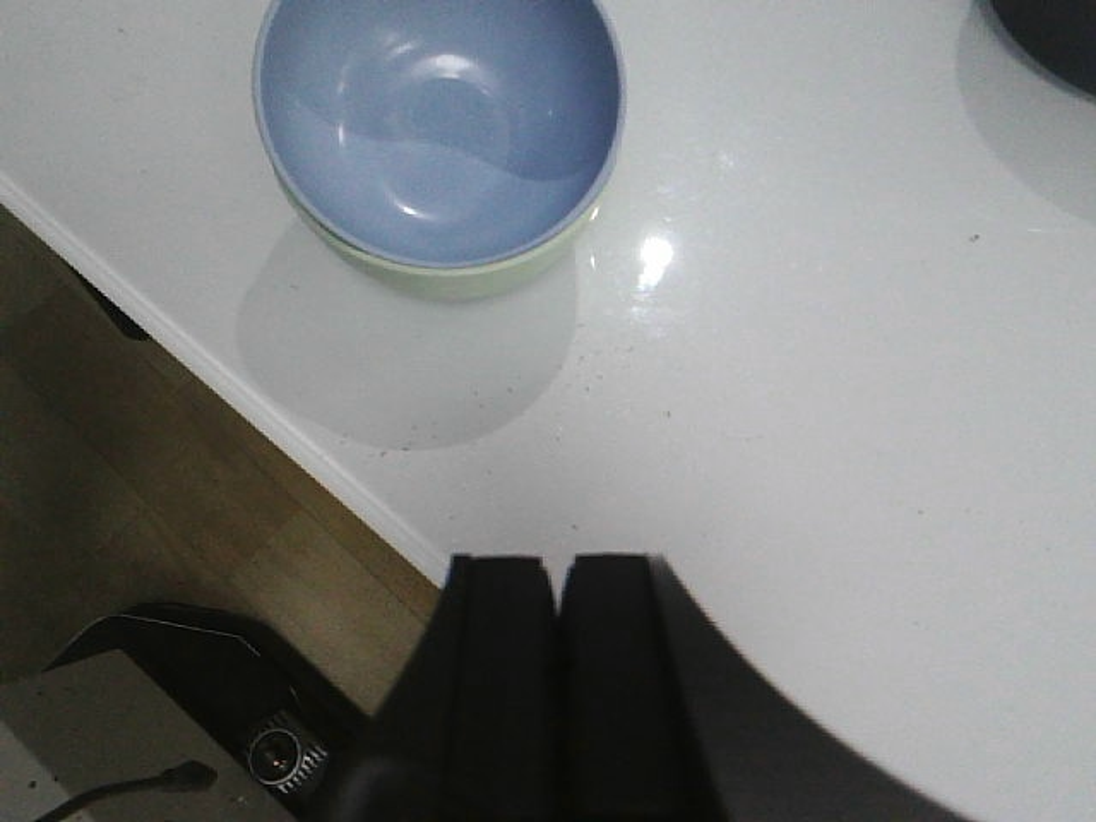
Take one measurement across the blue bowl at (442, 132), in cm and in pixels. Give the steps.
Real size ≈ 12.8 cm
Edges: (262, 135), (619, 135)
Size in the image = 619 − 262 = 357 px
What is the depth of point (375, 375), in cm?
34.6
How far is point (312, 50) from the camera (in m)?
0.328
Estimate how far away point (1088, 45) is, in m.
0.401
